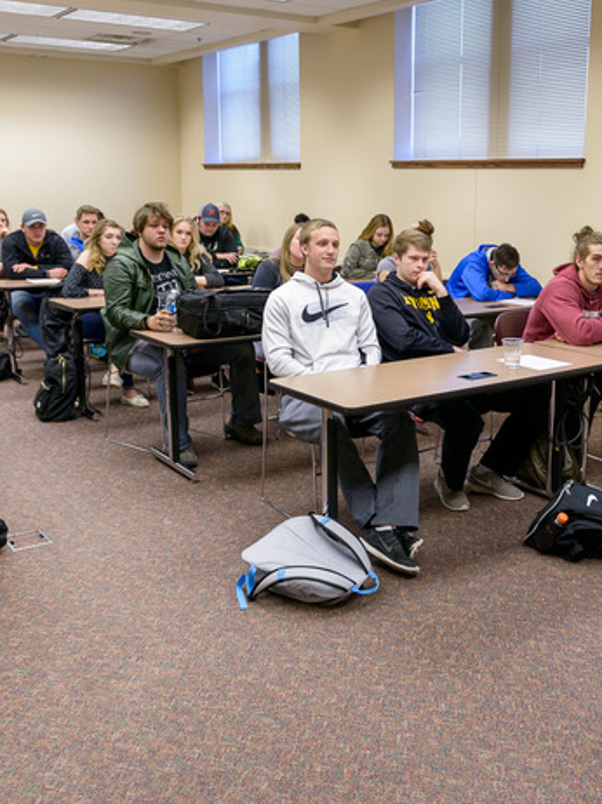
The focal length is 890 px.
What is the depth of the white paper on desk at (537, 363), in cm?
400.4
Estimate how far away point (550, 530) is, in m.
3.647
